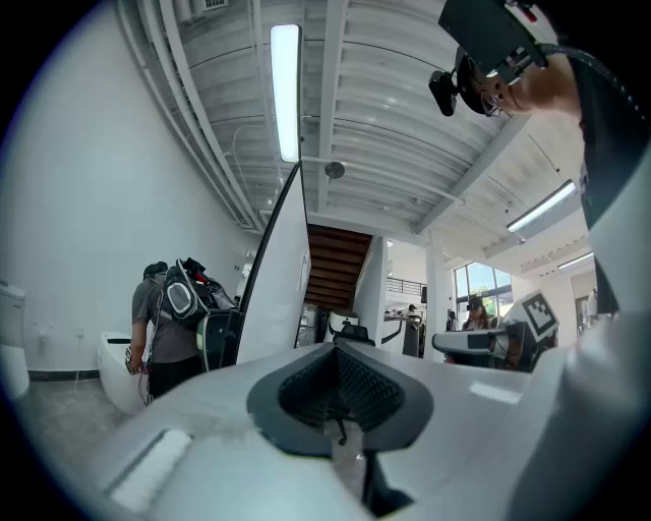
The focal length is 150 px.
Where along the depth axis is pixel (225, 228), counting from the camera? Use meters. 2.34
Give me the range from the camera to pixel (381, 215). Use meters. 2.34
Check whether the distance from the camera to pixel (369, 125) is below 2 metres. Yes
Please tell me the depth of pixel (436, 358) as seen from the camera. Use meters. 1.67
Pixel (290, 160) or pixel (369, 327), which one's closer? pixel (290, 160)
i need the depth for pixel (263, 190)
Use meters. 2.27
